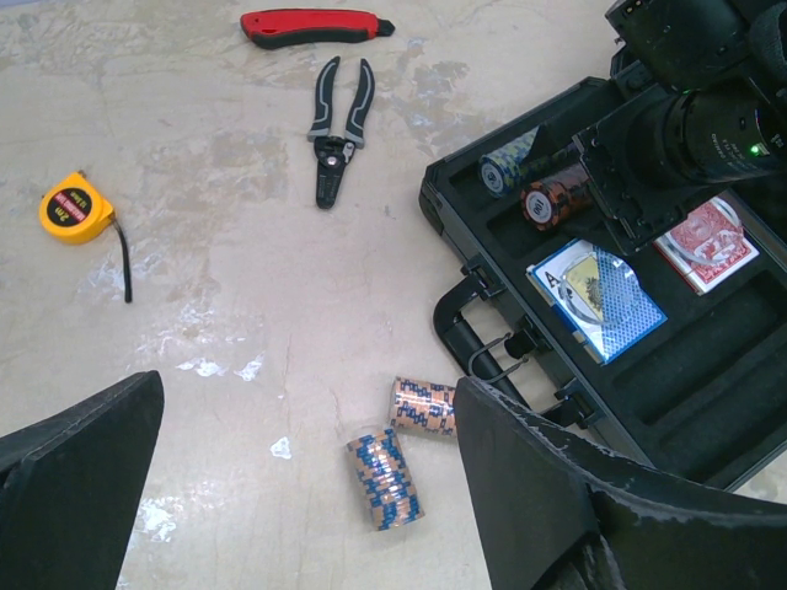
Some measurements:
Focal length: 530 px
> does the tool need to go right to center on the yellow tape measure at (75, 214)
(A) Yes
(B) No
B
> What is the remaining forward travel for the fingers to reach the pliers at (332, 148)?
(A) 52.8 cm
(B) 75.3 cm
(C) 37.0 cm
C
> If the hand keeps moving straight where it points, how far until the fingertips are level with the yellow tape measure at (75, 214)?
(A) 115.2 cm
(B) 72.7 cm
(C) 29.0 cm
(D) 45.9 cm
C
